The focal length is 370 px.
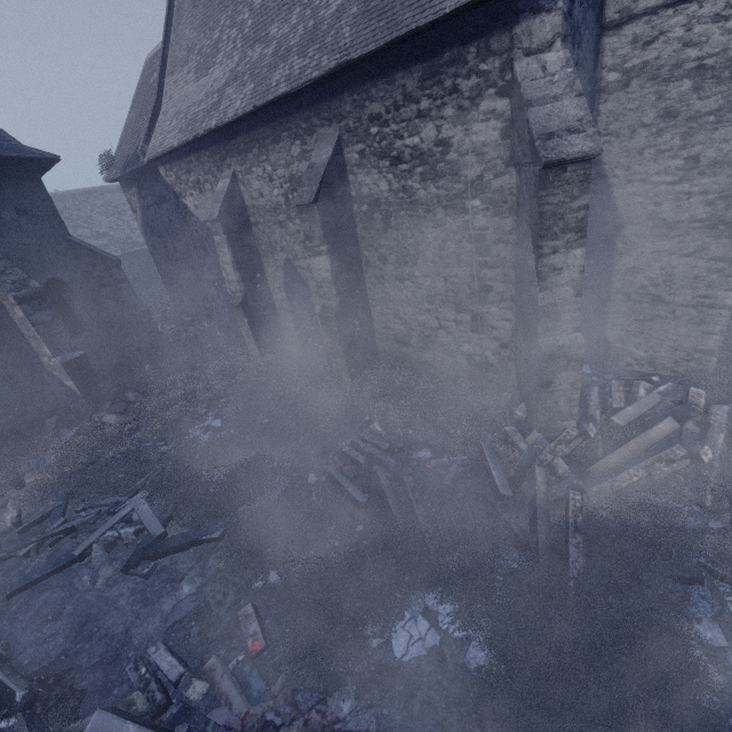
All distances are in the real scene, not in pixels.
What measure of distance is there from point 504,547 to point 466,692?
181 cm

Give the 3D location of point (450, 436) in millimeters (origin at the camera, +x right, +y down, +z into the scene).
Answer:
(1644, 1375, 7156)

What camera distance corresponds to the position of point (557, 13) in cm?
484

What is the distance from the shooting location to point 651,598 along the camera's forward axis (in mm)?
4176

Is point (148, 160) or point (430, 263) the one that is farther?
point (148, 160)

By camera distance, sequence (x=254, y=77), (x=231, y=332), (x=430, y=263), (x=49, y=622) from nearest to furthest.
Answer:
(x=49, y=622) < (x=430, y=263) < (x=254, y=77) < (x=231, y=332)

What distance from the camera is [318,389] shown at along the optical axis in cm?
981

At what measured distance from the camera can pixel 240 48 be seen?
9539mm

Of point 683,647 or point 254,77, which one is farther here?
point 254,77

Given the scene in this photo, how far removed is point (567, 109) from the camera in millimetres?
4629

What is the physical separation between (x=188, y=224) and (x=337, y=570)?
43.9ft

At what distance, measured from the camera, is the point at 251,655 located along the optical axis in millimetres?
4527

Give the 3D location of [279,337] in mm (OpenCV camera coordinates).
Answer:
(-3025, -982, 12820)

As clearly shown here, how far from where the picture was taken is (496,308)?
23.9 ft

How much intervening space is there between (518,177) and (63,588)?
9900 mm

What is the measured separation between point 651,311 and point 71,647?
38.2 ft

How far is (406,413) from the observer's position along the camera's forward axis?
26.1ft

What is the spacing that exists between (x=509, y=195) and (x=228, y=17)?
9907 millimetres

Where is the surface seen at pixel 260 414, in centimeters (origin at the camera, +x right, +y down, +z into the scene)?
(-260, 119, 899)

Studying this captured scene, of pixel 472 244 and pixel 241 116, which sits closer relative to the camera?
pixel 472 244

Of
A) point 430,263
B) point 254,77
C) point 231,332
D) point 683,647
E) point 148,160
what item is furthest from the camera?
point 231,332

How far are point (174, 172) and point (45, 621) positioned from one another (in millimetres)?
12865

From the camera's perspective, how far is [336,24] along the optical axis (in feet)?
22.6
